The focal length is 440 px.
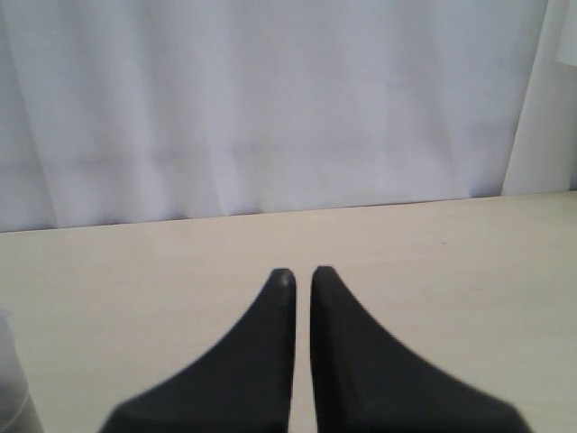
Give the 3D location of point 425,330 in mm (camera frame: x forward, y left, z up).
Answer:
(440, -135, -130)

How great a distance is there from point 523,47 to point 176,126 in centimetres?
50.5

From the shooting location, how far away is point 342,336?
8.1cm

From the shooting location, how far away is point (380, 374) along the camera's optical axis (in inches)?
2.63

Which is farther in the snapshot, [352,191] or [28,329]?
[352,191]

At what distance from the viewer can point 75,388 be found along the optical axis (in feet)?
1.330

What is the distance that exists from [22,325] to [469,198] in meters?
0.643

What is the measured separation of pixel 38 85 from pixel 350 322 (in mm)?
684

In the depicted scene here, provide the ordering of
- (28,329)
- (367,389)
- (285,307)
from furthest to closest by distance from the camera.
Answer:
(28,329), (285,307), (367,389)

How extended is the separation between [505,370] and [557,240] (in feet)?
0.885

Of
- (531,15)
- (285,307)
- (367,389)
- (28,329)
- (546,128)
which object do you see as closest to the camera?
(367,389)

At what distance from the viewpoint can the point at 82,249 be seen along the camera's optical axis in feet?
2.157

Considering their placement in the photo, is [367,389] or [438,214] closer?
[367,389]

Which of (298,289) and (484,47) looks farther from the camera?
(484,47)

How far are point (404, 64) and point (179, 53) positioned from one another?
1.029ft

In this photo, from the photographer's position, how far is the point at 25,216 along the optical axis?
0.731 meters

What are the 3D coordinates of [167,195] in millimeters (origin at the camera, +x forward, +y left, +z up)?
(718, 195, 6)

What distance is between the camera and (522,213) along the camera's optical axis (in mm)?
659

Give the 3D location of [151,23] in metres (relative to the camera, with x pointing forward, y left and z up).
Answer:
(0.600, 0.182, 0.234)

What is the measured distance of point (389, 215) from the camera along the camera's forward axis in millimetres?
688

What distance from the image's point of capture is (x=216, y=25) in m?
0.602

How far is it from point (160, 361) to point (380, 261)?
287 millimetres

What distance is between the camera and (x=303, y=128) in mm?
670
